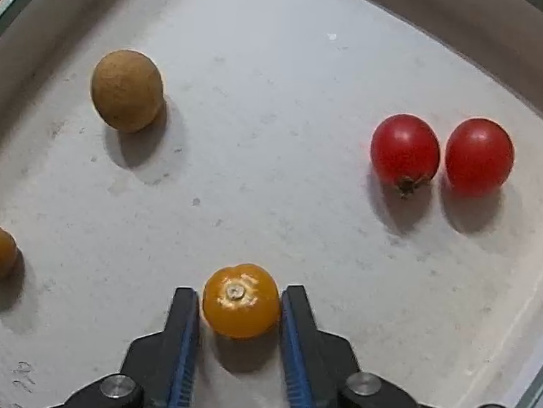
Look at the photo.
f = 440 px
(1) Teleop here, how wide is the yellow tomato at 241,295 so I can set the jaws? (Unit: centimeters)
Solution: 2.0
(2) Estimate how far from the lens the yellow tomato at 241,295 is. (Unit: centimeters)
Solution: 10.9
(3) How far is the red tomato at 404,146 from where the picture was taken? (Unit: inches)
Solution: 4.5
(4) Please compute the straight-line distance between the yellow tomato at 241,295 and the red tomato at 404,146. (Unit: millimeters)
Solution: 60
